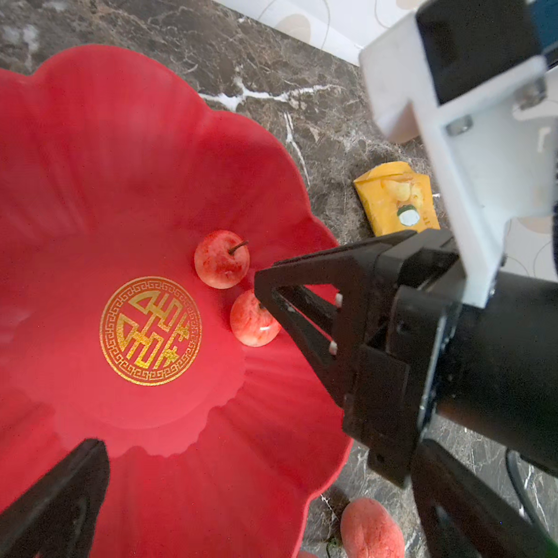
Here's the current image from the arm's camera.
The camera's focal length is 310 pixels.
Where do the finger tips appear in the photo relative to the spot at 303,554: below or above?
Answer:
above
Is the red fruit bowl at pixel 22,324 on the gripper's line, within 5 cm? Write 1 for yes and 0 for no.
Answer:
0
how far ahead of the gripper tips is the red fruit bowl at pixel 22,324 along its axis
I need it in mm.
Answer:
61 mm
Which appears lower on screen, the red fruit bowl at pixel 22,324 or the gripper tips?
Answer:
the gripper tips
